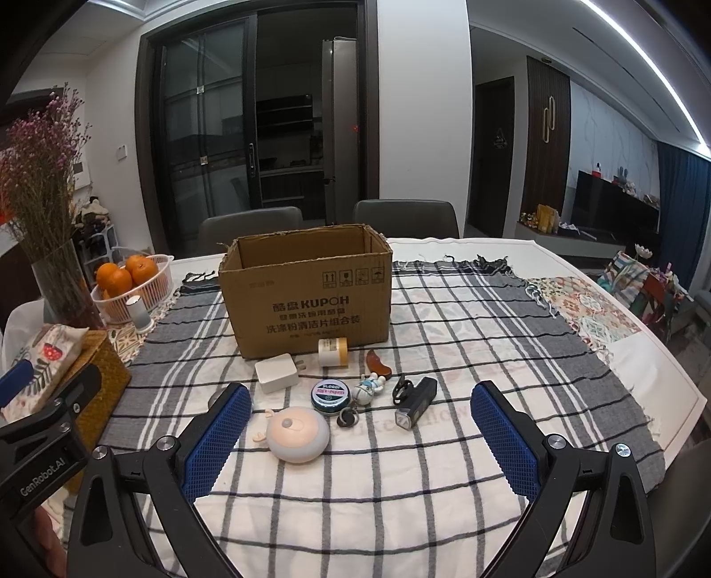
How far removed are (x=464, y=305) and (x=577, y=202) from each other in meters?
3.245

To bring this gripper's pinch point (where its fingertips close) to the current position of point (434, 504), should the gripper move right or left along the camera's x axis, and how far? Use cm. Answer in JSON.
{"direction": "right", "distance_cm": 7.4}

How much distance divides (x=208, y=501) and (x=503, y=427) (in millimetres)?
298

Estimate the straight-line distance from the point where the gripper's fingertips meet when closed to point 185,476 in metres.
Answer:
0.091

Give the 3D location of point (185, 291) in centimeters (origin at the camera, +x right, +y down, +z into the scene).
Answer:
(-43.8, -3.6, 58.6)

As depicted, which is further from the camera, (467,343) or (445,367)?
(467,343)

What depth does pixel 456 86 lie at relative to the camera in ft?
3.906

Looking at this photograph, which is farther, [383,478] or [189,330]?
[189,330]

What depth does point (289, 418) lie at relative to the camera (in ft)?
0.904

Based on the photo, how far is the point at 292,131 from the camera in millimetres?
3030

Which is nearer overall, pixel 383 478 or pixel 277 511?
pixel 277 511

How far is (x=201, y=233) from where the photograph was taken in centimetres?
78.2

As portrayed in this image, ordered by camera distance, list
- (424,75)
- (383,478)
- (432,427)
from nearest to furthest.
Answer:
1. (383,478)
2. (432,427)
3. (424,75)

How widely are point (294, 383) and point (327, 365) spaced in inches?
2.08

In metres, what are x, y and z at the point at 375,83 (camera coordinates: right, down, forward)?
(0.089, -1.256, 1.166)

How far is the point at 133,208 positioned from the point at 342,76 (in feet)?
5.400

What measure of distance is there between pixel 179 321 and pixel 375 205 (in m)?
0.690

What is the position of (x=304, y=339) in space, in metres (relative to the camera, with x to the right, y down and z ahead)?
(-0.081, 0.048, 0.392)

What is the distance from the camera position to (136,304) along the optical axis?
42.3 cm

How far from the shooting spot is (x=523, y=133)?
6.808ft

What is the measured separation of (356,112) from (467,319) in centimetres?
160.6

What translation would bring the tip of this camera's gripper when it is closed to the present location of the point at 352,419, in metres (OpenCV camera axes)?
(-0.010, 0.098, 0.178)

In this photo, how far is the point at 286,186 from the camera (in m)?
3.180

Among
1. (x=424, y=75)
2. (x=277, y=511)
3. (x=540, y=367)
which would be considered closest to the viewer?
(x=277, y=511)

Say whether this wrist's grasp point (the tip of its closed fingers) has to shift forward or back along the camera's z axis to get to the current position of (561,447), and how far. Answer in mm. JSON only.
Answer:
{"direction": "back", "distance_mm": 72}

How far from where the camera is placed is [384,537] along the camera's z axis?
0.189 metres

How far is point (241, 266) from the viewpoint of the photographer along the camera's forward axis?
17.45 inches
